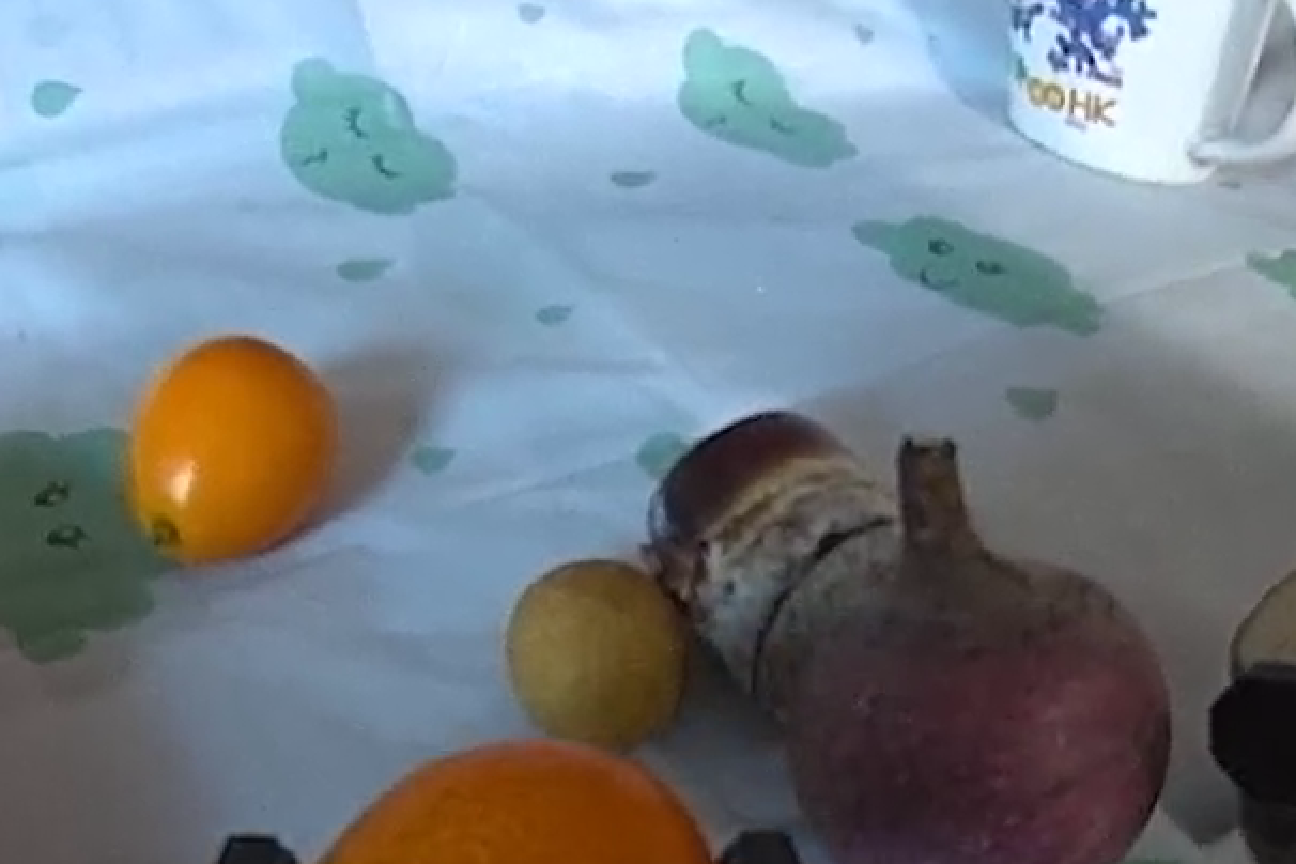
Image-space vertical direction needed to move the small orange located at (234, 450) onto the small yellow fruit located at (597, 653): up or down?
down
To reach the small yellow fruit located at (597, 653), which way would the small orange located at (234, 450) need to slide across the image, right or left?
right
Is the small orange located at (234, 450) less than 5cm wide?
yes
